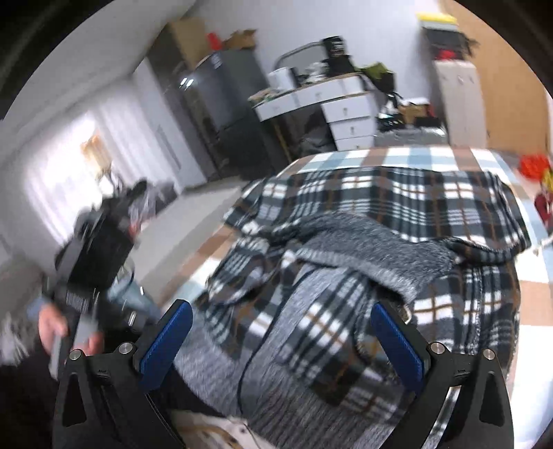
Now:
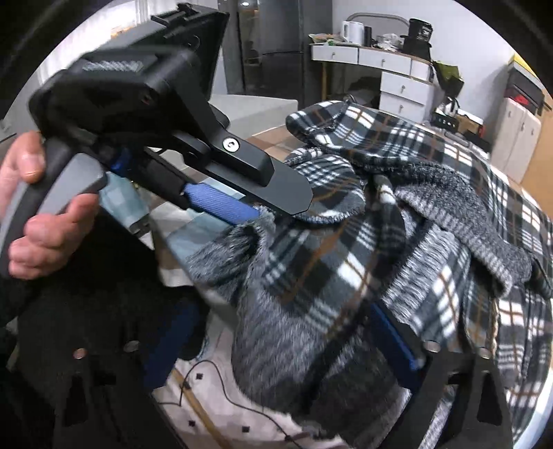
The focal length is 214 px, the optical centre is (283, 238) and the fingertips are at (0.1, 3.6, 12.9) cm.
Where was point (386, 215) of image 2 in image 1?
[281, 278]
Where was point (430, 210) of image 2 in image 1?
[321, 257]
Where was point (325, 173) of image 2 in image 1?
[242, 261]
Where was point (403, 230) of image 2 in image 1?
[290, 286]
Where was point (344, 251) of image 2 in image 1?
[256, 313]
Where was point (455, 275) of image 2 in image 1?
[332, 306]
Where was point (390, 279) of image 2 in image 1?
[273, 326]
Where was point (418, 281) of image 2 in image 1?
[288, 322]
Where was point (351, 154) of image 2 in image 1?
[264, 234]
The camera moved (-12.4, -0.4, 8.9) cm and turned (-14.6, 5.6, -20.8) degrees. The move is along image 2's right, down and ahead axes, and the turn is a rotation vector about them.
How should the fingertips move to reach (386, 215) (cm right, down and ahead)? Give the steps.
Match in image 1: (281, 278)
Lens distortion: small
With the camera's turn undone = (281, 278) rotated by (14.6, -5.6, 20.8) degrees = (256, 217)
Disparity in x = 256 - 386 = -130 px
Pixels from centre = 256 - 283 = -27 px
Depth = (focal length * move right - pixels from centre * move ahead) / disparity = (214 * (-12.4) - (-27) * 8.9) / (-130) = (-2653.6 - (-240.3)) / (-130) = -2413.3 / (-130) = 18.6 cm
Right of the camera ~ 9.9 cm
Down from the camera ~ -2.2 cm
From the fingertips = (right, down, depth) - fingertips = (9.9, -2.2, 18.6) - (0.1, 3.6, 12.9) = (9.8, -5.8, 5.7) cm
Between the fingers? no
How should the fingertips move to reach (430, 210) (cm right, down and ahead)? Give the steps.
Match in image 1: (321, 257)
Lens distortion: too large to triangulate
Depth ~ 17.5 cm
Right of the camera ~ 14.8 cm
Down from the camera ~ -2.8 cm
From the fingertips = (right, down, depth) - fingertips = (14.8, -2.8, 17.5) - (0.1, 3.6, 12.9) = (14.7, -6.4, 4.6) cm
Between the fingers? no
